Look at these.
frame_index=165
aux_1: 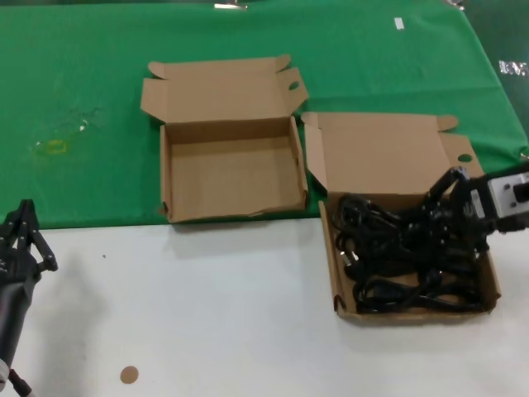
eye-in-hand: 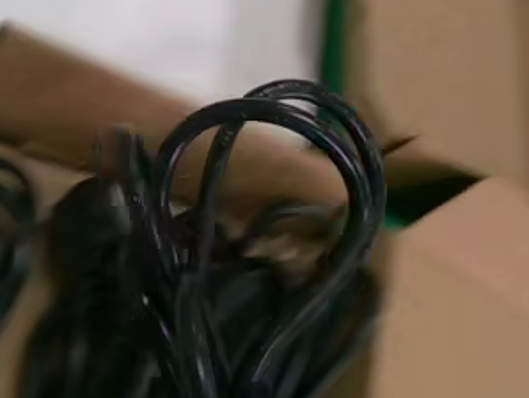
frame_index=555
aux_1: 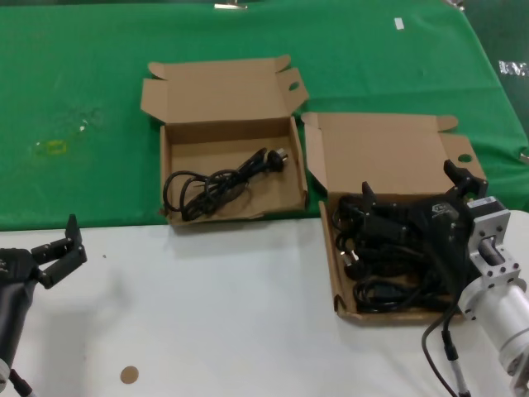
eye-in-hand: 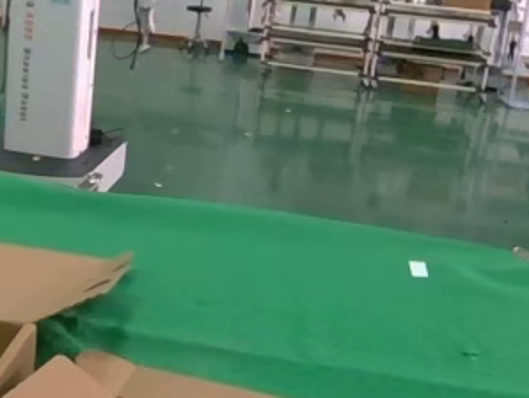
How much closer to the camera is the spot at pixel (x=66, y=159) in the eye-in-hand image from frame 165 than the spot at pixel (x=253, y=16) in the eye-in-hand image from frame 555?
609.0cm

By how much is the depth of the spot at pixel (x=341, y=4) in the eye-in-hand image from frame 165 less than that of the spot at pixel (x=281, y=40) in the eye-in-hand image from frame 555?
580.1cm

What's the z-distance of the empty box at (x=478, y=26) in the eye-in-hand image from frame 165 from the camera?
approx. 47.6cm

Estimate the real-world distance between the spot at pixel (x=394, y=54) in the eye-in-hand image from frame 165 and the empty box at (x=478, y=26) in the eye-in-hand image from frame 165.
approx. 8.5cm

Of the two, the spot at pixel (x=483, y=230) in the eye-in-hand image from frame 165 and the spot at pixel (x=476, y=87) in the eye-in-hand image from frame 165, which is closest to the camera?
the spot at pixel (x=483, y=230) in the eye-in-hand image from frame 165

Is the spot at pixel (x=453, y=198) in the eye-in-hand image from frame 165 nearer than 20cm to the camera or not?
no

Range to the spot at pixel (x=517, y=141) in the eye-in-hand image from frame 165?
approx. 46.5cm

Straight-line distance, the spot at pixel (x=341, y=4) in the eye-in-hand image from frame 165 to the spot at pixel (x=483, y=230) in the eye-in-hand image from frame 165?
approx. 13.9cm

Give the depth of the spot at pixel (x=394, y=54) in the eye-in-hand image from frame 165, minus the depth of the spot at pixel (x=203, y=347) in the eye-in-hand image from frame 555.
-11.4cm

